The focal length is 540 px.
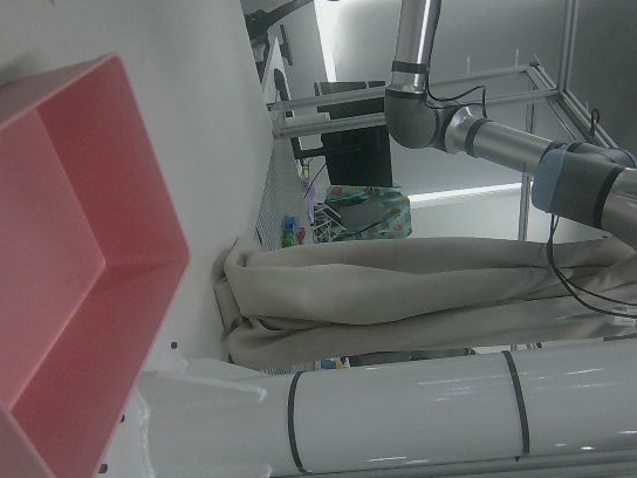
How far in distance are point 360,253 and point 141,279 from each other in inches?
21.48

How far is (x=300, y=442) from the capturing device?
624 mm

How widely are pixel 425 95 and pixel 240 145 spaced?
0.460 metres

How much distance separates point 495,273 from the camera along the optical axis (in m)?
1.026

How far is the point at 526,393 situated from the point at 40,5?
26.45 inches

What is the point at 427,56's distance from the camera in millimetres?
1177

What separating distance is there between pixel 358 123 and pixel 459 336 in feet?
3.124

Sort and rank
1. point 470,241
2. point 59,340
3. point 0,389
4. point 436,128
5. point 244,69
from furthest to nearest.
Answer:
point 244,69 > point 436,128 > point 470,241 > point 59,340 > point 0,389

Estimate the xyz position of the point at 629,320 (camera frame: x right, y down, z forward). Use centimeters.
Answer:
(58.5, 15.3, 99.8)

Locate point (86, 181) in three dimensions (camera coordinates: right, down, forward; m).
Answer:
(-0.248, -0.062, 0.586)

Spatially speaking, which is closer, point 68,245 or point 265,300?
point 68,245

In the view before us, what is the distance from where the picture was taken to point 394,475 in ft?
2.383

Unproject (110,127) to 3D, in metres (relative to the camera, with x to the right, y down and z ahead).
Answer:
(-0.209, -0.113, 0.553)

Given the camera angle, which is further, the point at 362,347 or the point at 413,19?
the point at 413,19

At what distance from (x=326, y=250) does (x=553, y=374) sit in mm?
552

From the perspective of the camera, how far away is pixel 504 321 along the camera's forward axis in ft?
3.256

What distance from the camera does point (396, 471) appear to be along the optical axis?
0.726 m

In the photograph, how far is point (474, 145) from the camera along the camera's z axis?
4.015 feet

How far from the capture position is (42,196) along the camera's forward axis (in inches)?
21.36

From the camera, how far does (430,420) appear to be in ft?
1.990

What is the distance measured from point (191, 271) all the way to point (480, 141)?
0.709m

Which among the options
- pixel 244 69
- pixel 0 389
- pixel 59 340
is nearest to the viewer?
pixel 0 389

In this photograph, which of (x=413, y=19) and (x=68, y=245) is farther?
(x=413, y=19)
